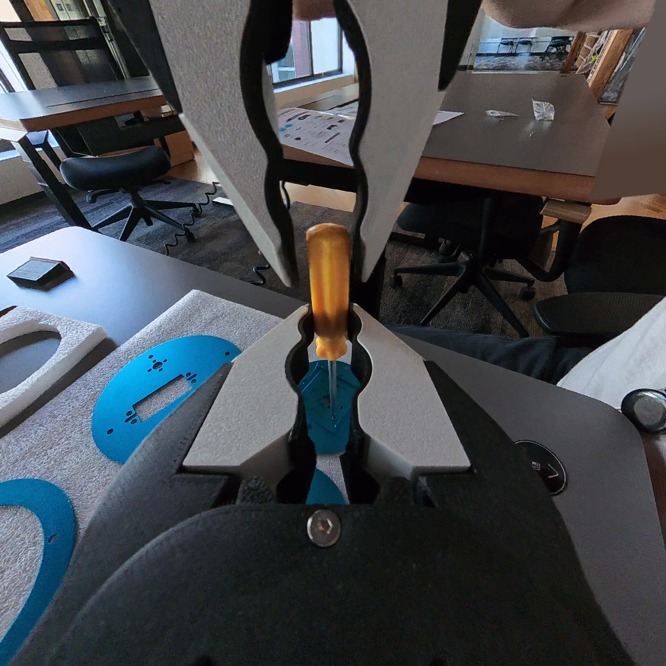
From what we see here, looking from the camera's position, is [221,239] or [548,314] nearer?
[548,314]

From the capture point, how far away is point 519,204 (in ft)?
3.032

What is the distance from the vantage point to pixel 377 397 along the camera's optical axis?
81 mm

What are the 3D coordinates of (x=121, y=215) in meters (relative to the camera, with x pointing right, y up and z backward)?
(-1.369, 0.759, -1.807)

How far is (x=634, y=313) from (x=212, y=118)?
0.580 m

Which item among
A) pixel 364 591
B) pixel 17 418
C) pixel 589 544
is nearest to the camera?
pixel 364 591

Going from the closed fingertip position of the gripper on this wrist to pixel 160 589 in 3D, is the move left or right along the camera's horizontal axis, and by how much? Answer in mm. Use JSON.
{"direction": "left", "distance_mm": 26}

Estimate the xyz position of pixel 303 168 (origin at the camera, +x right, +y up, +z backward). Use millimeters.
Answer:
(-59, 325, -553)

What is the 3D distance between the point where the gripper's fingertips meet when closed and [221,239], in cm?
192.8

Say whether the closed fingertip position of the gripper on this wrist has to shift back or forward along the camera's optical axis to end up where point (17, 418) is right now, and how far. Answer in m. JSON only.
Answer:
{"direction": "forward", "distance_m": 0.071}

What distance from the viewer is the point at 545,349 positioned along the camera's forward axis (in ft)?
1.310

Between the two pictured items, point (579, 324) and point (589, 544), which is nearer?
point (589, 544)

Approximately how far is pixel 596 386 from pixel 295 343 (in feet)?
0.964

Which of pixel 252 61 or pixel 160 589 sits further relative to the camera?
pixel 252 61

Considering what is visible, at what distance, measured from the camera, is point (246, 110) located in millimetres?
76

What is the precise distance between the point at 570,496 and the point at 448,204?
0.990m

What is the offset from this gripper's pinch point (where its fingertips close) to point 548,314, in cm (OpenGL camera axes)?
(33.0, 1.4, -27.3)

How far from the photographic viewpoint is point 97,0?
2.070 meters

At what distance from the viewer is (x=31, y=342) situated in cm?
28.0

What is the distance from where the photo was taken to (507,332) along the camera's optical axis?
121.4cm

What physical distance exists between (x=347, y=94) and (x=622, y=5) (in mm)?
847

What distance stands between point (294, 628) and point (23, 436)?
28.4 cm

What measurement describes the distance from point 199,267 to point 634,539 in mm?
449

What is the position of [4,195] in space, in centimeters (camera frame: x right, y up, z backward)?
(-255.7, 106.7, -217.4)

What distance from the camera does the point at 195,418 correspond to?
0.076 m

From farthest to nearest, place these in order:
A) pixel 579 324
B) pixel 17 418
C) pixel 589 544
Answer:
pixel 579 324 → pixel 17 418 → pixel 589 544

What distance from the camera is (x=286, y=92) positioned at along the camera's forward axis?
13.828ft
